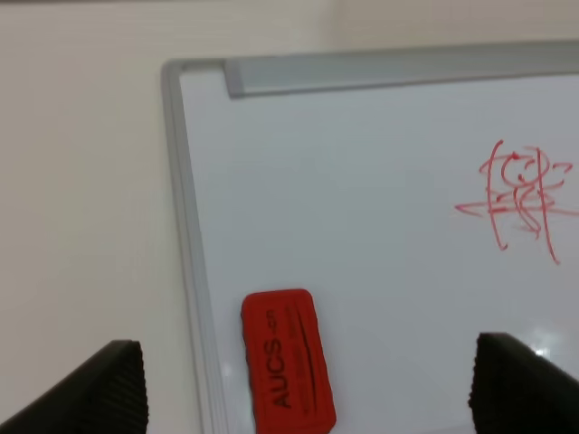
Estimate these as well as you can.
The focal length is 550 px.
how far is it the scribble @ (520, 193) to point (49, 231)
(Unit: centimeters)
42.9
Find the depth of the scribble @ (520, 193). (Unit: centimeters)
53.2
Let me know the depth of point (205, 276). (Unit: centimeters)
45.9
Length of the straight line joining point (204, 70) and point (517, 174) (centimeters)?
32.7
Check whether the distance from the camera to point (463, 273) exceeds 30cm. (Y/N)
Y
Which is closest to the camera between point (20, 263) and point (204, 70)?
point (20, 263)
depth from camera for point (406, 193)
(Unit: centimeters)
51.9
